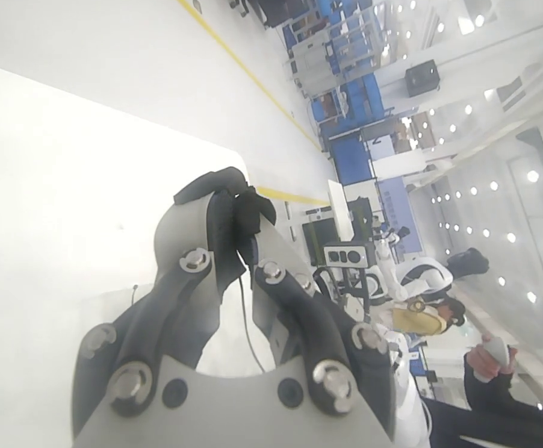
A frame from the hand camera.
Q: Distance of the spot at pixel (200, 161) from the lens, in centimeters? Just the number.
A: 57.3
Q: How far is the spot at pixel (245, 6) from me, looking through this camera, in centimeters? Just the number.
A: 313.5
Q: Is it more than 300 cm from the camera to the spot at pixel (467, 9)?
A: yes
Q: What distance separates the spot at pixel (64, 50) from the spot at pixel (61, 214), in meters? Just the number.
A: 1.238
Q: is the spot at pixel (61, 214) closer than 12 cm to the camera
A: no
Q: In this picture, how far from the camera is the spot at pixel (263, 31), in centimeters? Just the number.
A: 400.0
